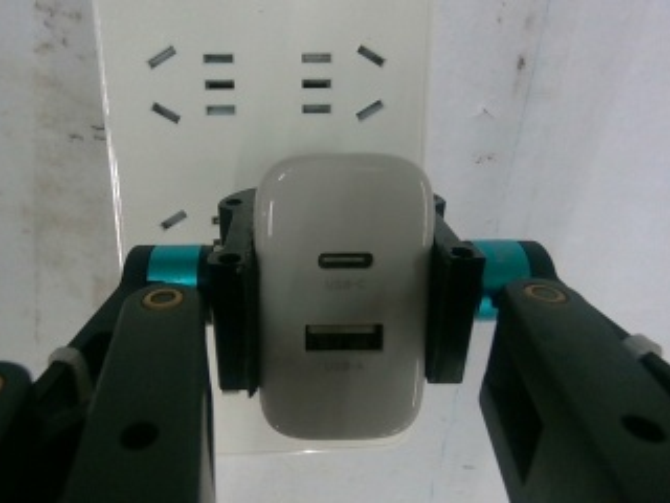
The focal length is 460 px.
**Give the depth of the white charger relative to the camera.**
The camera is 0.087 metres from the white charger.

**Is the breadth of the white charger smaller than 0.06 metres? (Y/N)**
Y.

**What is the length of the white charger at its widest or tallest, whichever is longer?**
It measures roughly 0.058 metres.

